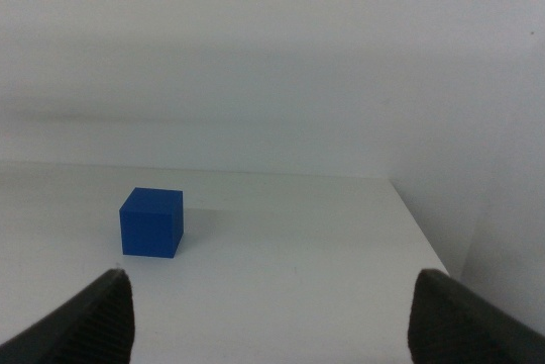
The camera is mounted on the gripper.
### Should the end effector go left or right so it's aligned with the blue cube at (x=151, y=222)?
Left, that's it.

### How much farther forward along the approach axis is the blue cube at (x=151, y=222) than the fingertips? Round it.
Approximately 29 centimeters.

